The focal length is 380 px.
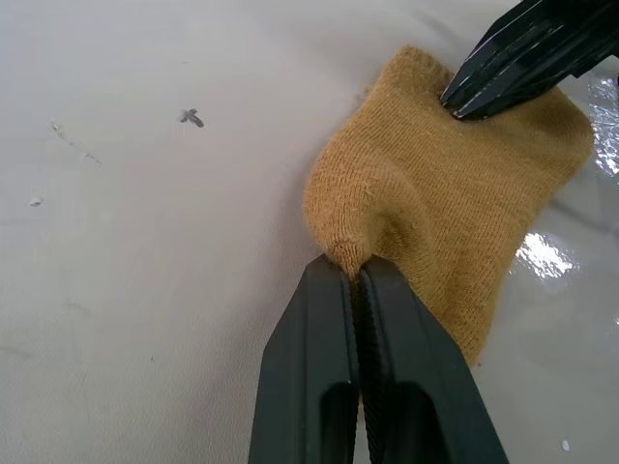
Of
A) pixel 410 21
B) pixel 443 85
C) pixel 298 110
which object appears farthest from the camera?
pixel 410 21

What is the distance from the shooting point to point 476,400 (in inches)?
2.30

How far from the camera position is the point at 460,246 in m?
0.12

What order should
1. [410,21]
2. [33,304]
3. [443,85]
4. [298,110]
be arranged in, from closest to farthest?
[33,304] < [298,110] < [443,85] < [410,21]

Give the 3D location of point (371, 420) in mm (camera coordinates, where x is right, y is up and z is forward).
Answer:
(12, -35, 71)

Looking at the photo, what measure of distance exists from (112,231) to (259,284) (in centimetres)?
4.0

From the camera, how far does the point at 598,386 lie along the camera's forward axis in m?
0.11

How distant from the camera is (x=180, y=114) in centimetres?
12.1

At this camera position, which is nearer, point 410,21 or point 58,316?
point 58,316

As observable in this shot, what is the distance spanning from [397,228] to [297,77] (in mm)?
73

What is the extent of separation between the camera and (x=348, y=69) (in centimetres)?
15.2

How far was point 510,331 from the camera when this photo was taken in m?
0.11

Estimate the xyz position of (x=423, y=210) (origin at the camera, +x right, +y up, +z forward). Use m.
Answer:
(0.034, 0.007, 0.114)

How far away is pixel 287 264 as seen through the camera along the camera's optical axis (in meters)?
0.10

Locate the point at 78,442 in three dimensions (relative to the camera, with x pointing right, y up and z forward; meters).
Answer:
(-0.044, -0.040, 0.072)

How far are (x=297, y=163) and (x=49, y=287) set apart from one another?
0.07 metres

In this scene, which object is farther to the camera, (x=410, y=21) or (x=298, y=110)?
(x=410, y=21)

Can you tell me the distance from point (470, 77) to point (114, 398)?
0.514 feet

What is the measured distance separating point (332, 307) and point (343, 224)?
0.088ft

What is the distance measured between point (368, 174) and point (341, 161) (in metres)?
0.01

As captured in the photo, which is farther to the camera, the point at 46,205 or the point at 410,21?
the point at 410,21

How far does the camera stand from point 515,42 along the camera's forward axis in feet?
0.47

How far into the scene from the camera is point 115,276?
9.0 centimetres
